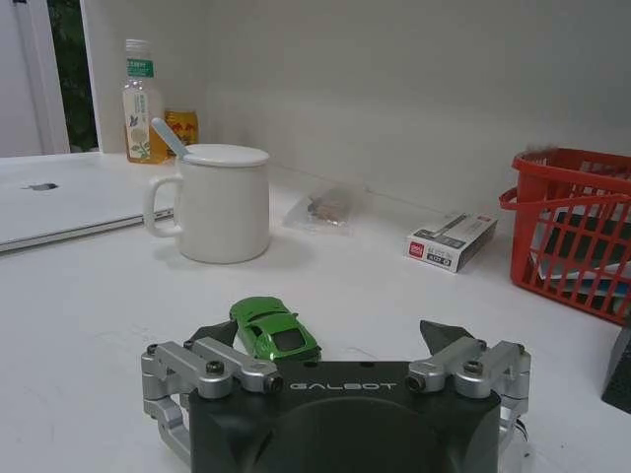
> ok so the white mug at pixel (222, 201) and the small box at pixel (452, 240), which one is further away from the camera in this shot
The small box
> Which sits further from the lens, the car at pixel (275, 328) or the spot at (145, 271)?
The spot at (145, 271)
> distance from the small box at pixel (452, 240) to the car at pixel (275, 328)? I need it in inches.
Approx. 9.5 inches
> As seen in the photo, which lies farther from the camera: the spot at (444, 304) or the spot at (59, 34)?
The spot at (59, 34)
